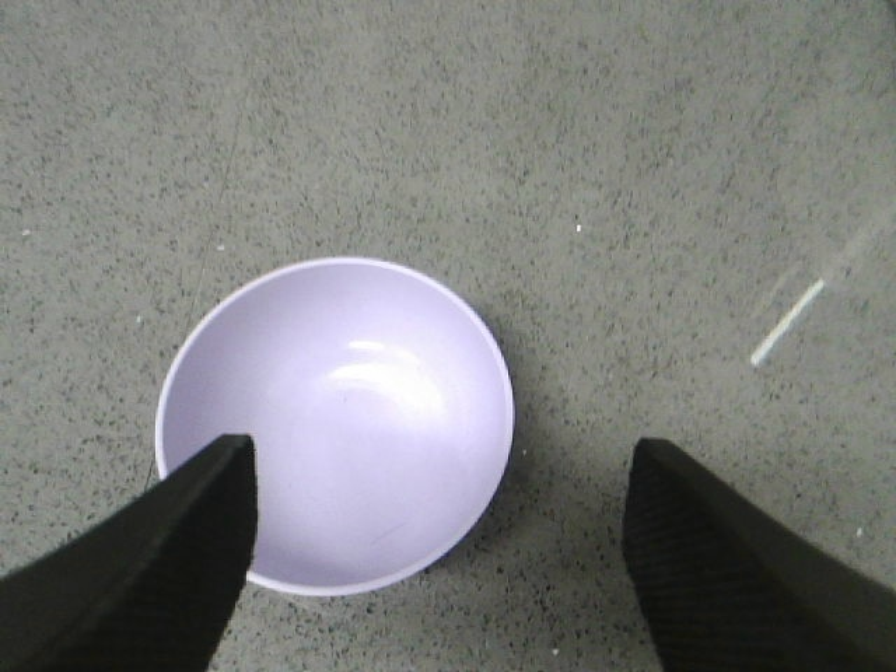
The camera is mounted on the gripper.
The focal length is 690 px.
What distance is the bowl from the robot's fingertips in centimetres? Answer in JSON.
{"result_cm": 20.1}
